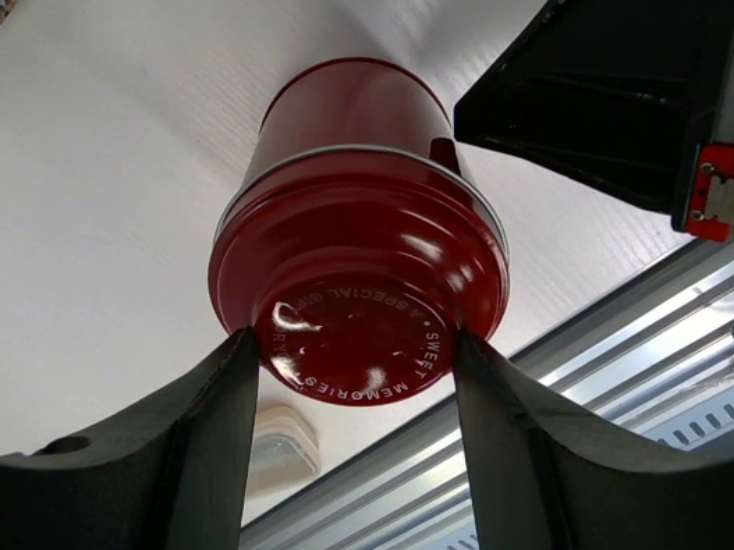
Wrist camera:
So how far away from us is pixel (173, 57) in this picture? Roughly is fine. around 22 centimeters
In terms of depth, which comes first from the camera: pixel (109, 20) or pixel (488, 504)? pixel (488, 504)
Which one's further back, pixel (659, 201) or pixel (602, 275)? pixel (602, 275)
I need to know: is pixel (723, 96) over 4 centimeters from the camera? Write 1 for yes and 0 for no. 1
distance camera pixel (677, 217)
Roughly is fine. around 11 centimeters
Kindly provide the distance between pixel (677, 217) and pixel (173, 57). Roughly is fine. around 19 centimeters
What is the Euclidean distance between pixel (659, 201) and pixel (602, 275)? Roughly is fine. around 17 centimeters
